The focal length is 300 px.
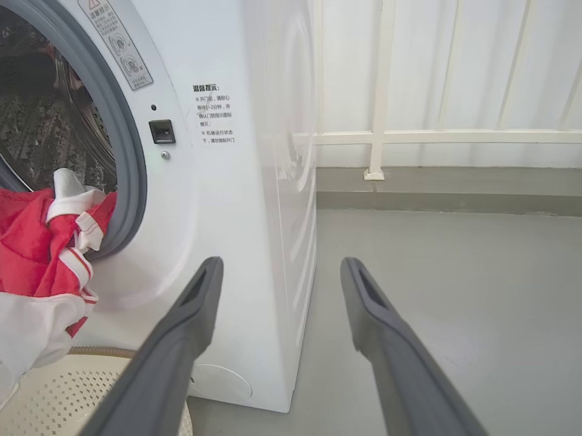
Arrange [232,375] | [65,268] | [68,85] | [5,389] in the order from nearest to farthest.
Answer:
[5,389], [65,268], [232,375], [68,85]

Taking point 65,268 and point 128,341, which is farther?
point 128,341

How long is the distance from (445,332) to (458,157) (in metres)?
0.747

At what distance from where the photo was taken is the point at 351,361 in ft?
1.784

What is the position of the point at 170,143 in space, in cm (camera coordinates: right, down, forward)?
(-11.1, -7.0, 26.7)

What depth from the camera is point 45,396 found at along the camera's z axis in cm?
42.4

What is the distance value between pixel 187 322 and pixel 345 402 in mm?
500

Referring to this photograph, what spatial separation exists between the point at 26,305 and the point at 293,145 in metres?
0.306

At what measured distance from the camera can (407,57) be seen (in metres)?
0.934

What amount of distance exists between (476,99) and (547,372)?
31.80 inches

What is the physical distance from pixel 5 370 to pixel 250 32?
315 mm

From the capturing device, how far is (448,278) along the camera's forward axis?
715 millimetres

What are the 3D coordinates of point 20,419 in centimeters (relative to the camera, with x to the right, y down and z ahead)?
(-39.2, 29.5, 38.9)

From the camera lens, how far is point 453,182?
1.026m

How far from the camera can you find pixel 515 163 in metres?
1.086

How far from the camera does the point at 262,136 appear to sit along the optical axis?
24.9cm

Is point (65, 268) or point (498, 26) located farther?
point (498, 26)

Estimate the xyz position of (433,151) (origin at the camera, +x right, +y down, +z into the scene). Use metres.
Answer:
(0.514, -0.242, 1.103)

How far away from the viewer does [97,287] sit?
0.393 m

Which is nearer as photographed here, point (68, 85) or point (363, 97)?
point (68, 85)

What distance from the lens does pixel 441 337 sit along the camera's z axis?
578mm

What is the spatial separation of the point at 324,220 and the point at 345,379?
537 mm

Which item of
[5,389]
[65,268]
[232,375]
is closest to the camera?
[5,389]
